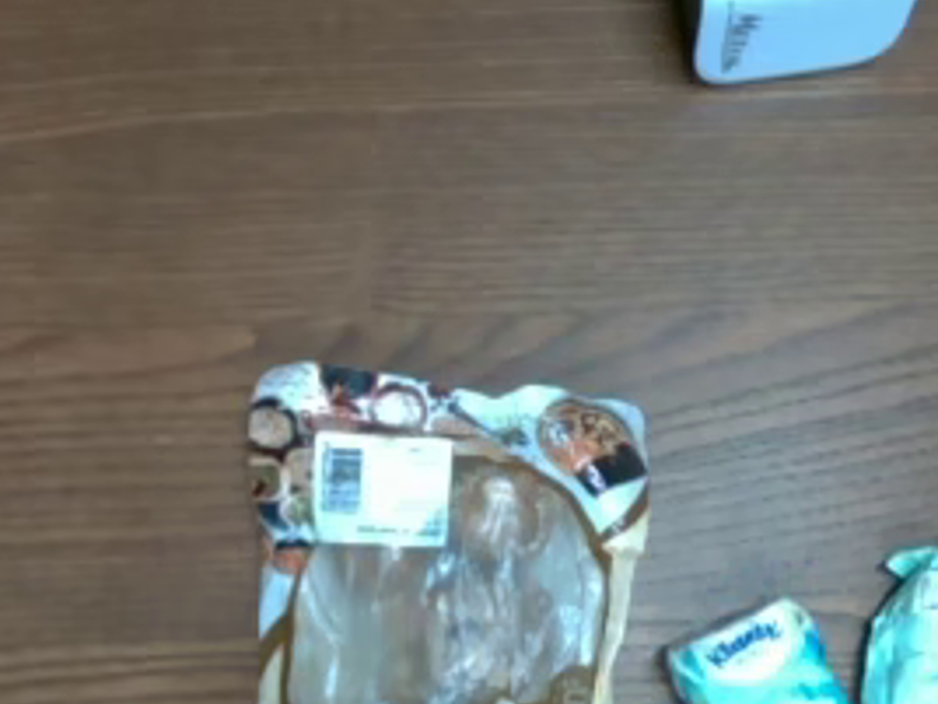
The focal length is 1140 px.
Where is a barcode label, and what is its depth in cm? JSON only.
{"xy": [379, 471], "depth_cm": 41.0}
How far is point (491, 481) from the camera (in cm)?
41.7
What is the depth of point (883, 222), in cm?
47.4
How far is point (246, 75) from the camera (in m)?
0.462
